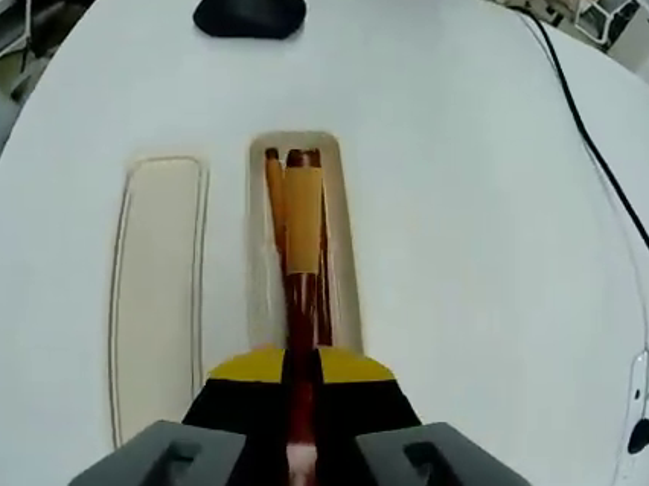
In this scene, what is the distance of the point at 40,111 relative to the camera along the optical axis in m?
0.183

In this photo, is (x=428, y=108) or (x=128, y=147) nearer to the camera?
(x=128, y=147)

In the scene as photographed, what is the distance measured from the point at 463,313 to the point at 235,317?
128mm

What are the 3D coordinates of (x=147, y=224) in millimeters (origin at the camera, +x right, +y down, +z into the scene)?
(-104, -9, 168)

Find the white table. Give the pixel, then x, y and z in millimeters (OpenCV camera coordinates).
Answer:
[477,232], at (98, -5, 190)

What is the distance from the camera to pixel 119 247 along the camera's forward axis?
0.162 meters

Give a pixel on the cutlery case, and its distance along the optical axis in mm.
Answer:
(345, 249), 174 mm

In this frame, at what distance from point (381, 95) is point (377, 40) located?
70 millimetres

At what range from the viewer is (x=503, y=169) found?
20.8 cm

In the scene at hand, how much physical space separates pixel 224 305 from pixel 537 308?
19.6cm

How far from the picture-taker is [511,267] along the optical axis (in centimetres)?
18.6

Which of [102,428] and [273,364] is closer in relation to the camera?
[273,364]

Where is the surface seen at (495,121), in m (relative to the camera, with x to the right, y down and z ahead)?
(0.142, -0.094, 0.222)

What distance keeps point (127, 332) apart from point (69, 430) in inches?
3.35

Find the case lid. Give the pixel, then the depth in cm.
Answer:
(157, 293), 15.8 cm

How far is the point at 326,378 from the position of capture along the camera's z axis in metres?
0.086

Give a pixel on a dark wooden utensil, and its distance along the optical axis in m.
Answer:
(296, 293), 0.131 m

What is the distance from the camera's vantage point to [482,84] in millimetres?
235

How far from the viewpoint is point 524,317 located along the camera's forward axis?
17.7cm

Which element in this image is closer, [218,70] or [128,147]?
[128,147]

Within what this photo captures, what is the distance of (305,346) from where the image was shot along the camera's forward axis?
12.0cm
